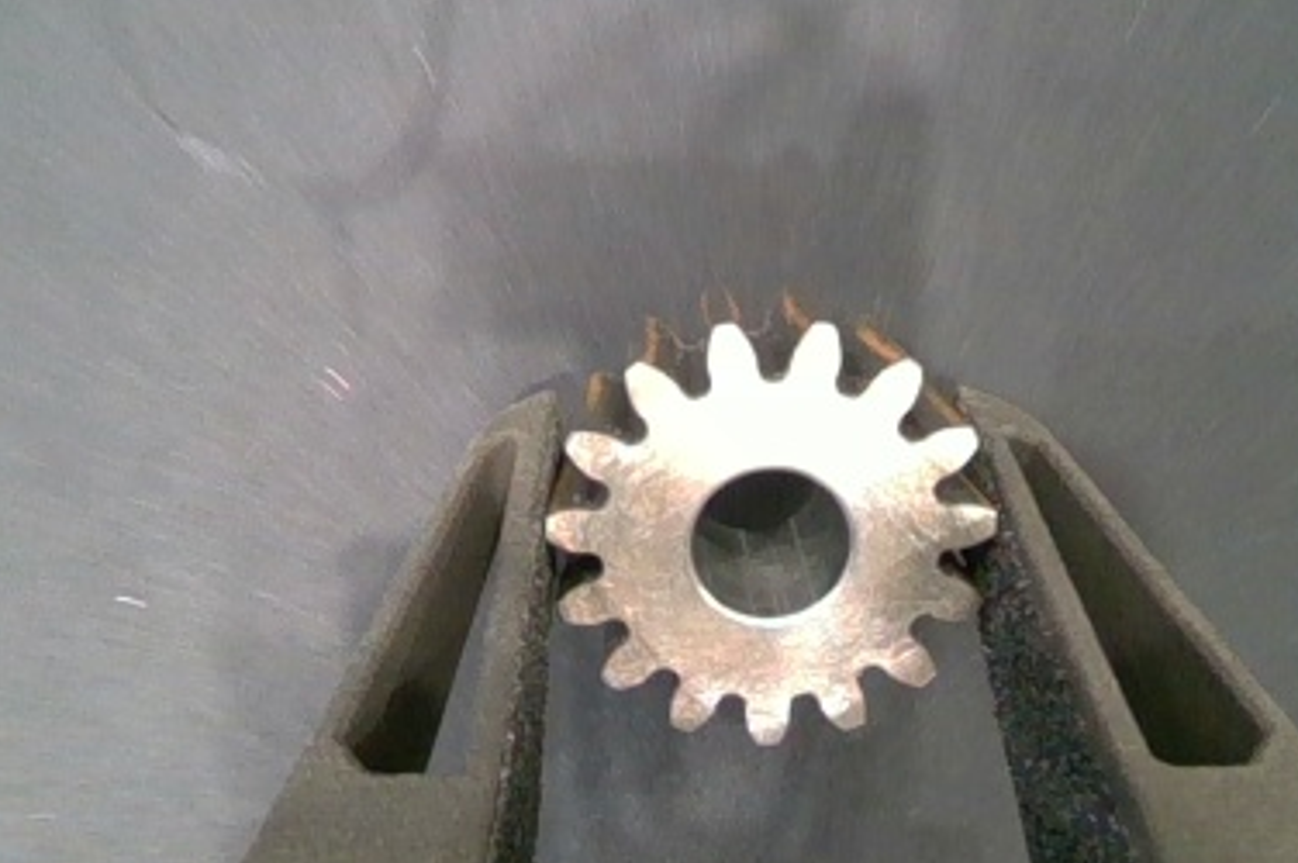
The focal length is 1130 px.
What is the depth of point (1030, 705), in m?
0.093
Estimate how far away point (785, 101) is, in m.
0.130
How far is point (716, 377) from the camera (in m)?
0.101
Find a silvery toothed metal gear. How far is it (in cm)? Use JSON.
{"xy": [775, 529], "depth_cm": 11.7}
